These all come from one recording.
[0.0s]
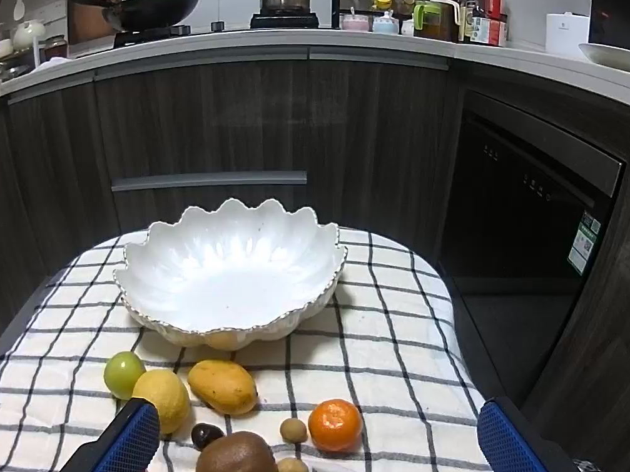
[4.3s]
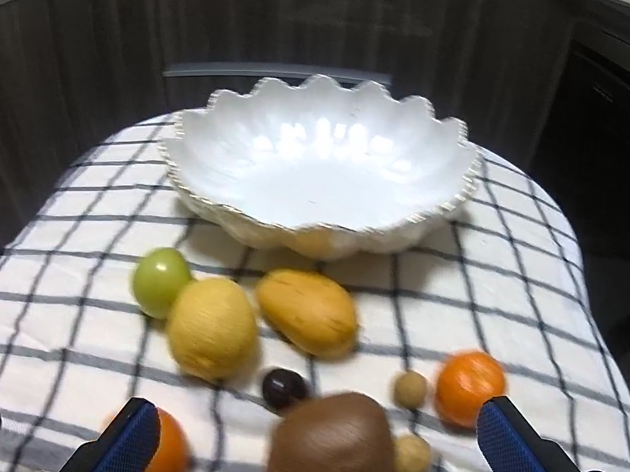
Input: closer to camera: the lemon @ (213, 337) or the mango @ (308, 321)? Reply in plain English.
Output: Looks like the lemon.
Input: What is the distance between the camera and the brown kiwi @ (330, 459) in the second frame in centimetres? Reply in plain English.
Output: The brown kiwi @ (330, 459) in the second frame sits about 15.6 centimeters away.
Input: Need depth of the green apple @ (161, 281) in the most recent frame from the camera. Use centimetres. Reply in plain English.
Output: The camera is 23.1 centimeters from the green apple @ (161, 281) in the most recent frame.
